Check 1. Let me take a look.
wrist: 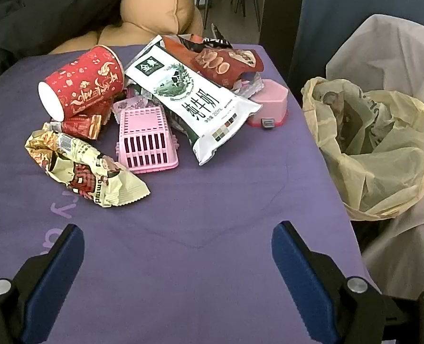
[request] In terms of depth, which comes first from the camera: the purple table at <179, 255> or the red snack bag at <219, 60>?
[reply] purple table
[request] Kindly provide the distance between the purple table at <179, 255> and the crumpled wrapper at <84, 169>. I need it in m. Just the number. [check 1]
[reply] 0.122
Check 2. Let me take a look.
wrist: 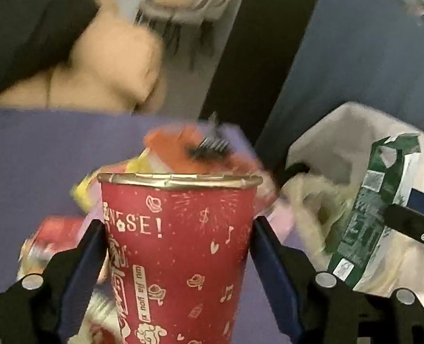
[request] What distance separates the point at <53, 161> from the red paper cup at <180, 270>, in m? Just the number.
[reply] 0.332
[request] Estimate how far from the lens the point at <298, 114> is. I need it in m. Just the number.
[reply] 0.627
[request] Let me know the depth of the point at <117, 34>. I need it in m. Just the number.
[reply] 0.572
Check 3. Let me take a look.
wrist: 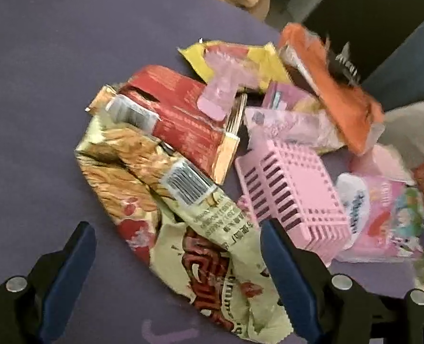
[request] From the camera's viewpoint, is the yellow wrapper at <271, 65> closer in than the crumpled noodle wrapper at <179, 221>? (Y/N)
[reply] N
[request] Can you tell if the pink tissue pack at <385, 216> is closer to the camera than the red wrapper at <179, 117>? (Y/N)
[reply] N
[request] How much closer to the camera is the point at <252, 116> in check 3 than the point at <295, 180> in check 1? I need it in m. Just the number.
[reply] 0.087
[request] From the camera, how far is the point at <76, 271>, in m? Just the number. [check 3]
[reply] 0.086
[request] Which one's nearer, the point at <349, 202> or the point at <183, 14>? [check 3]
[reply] point at <349, 202>
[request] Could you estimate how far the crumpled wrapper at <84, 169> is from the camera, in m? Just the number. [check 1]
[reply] 0.259
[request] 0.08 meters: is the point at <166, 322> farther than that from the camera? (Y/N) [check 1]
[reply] Y
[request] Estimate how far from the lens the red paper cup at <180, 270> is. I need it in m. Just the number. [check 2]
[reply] 0.094
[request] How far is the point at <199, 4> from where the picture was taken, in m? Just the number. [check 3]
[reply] 0.330
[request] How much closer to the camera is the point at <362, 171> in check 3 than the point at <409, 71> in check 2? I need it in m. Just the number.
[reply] 0.340
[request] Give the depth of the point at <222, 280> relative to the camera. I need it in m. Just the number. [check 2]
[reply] 0.102
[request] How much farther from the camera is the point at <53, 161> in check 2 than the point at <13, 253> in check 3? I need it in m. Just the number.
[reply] 0.252
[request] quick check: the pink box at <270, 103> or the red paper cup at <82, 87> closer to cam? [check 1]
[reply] red paper cup
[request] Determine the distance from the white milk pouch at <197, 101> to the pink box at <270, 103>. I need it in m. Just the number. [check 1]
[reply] 0.090
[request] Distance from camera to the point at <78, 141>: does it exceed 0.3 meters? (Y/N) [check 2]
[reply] Y
